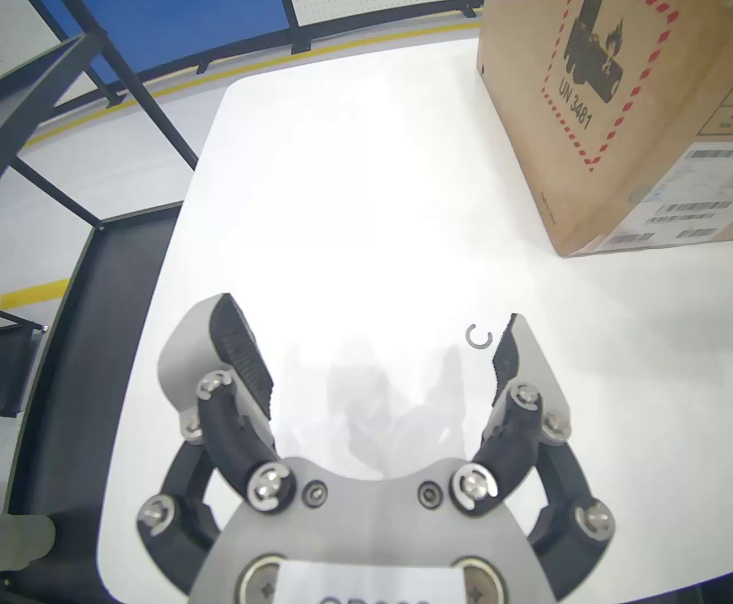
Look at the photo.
- Which has more distance from the camera: point (495, 451) or the small metal C-shaped clip located at (480, 337)?
= small metal C-shaped clip located at (480, 337)
- What's the range from the camera to point (476, 206)? Report lengths in mm. Digits only.
= 242
- Estimate how far from the lens point (355, 142) is. Report lengths in mm. Digits only.
= 305
